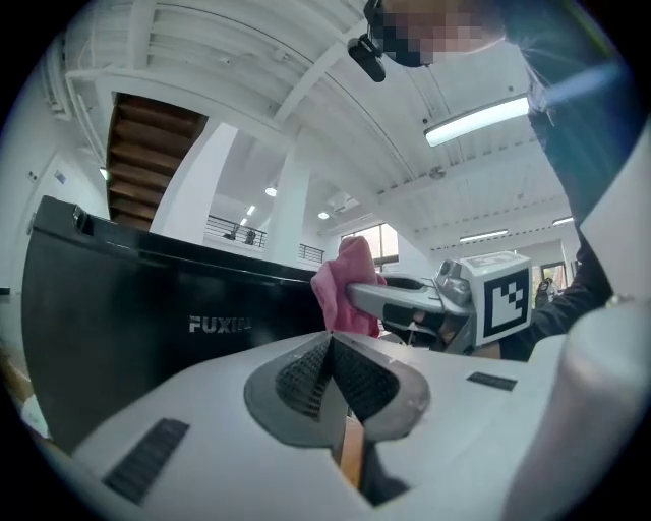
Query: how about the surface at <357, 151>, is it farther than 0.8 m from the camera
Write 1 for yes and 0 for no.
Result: 1
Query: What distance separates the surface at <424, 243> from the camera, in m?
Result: I'd say 4.12 m.
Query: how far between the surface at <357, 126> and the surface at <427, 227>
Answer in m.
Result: 3.01 m or so.
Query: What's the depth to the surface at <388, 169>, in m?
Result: I'd say 1.92 m.
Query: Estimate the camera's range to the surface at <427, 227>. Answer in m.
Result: About 3.37 m.
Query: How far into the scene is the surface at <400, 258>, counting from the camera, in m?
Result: It's 5.45 m away.
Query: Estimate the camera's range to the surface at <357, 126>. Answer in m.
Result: Roughly 1.37 m from the viewpoint.
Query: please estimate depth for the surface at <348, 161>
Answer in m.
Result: The camera is 1.88 m from the surface at <348, 161>.
